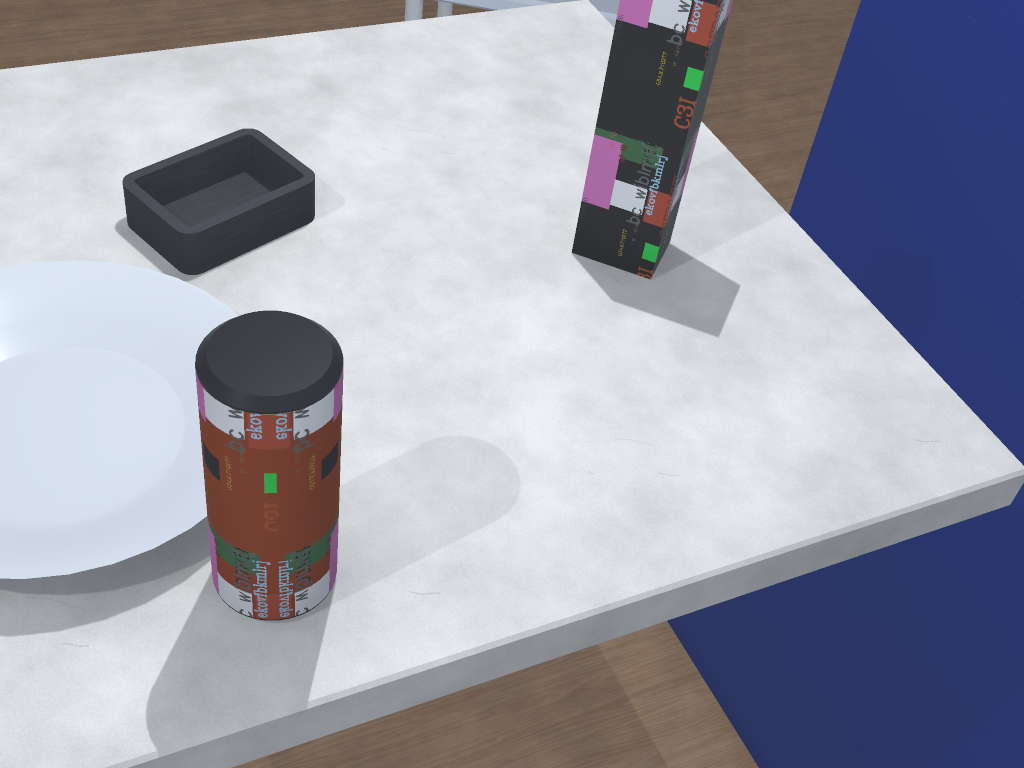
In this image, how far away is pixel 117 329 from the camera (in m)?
0.633

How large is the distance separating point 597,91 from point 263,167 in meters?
0.251

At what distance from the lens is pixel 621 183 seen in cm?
68.9

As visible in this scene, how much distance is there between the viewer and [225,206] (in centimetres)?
72.2

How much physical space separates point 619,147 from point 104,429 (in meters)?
0.302

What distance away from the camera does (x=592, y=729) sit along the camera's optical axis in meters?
1.577

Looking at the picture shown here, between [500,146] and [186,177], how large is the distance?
0.658 ft

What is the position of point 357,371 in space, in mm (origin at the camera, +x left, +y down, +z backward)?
(79, -6, -643)

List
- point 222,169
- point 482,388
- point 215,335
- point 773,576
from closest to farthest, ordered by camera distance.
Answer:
point 215,335
point 773,576
point 482,388
point 222,169

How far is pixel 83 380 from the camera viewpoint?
2.005 ft

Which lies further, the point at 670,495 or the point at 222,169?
the point at 222,169

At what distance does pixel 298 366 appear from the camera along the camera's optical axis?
45.1 cm

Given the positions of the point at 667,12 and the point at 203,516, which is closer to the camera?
the point at 203,516

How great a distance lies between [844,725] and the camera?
1371mm

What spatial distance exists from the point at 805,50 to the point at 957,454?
7.935 feet

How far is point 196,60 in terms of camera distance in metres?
0.832

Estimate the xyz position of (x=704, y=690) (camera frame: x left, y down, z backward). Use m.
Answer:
(-0.250, 0.398, -1.637)

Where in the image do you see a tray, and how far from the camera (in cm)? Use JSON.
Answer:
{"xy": [214, 192], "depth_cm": 73.0}
